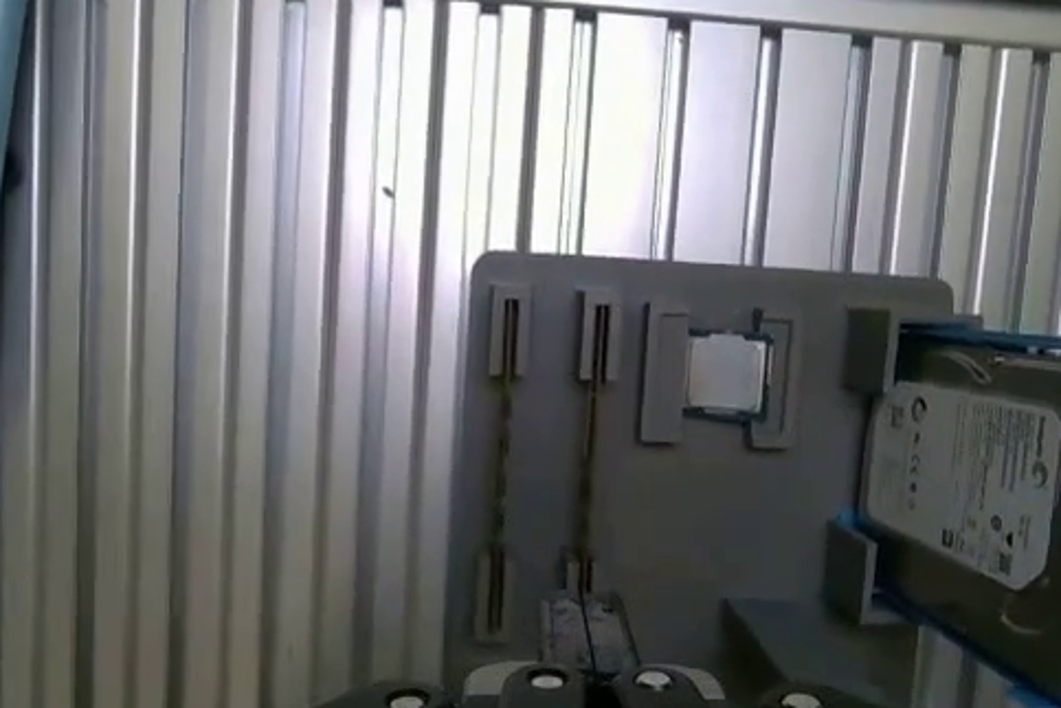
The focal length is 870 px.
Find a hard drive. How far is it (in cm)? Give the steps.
Pixel: (1024, 528)
Opposite edges: (1002, 670), (1052, 350)
Size in the image = √((1052 − 1002)² + (670 − 350)²) = 324 px
Actual size ≈ 10.3 cm
Distance from the camera = focal length × actual size / size in the image = 870 × 10.3 / 324 = 27.7 cm
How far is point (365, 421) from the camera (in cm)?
37.0
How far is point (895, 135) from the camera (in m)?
0.368
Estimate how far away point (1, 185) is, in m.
0.352
